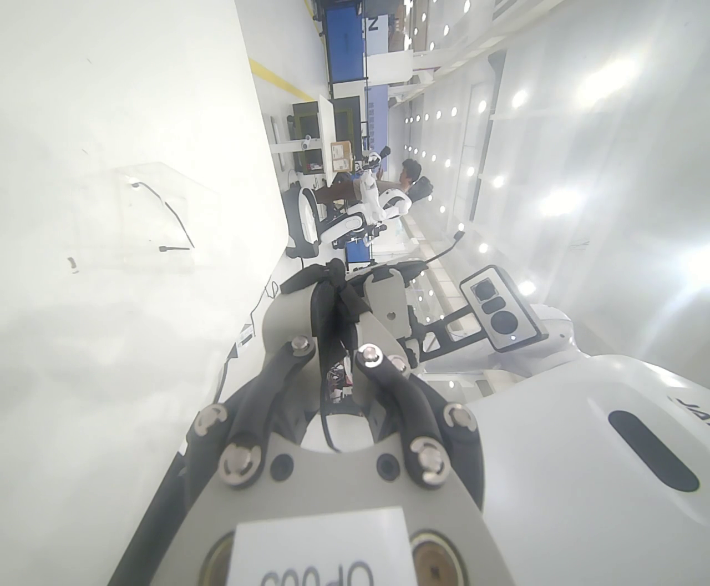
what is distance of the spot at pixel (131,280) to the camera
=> I'd estimate 231mm.
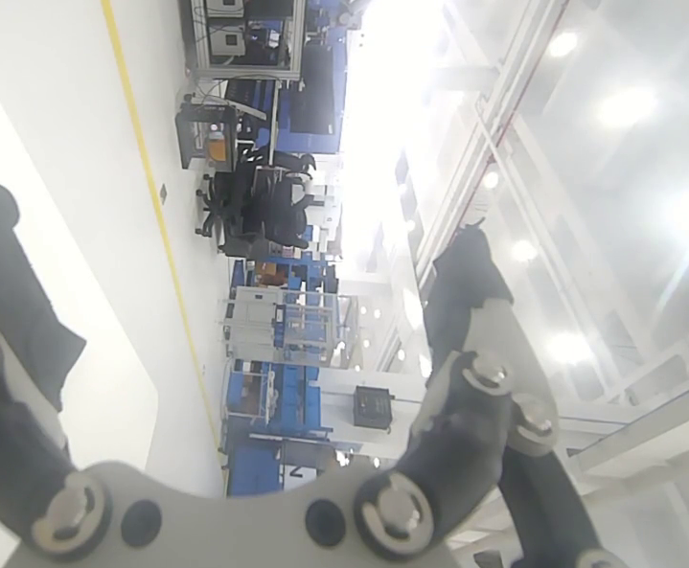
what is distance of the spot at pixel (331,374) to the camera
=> I'd estimate 6719mm.
